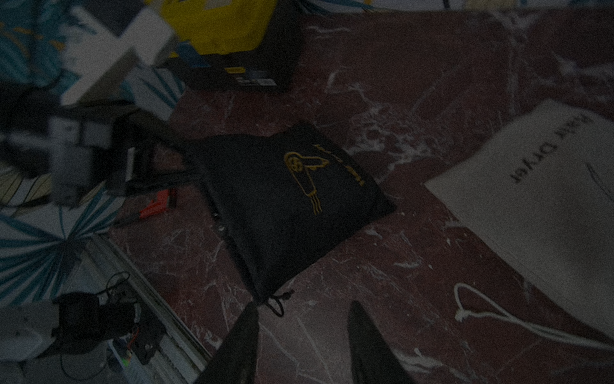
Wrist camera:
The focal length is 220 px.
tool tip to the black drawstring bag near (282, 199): 13.8 cm
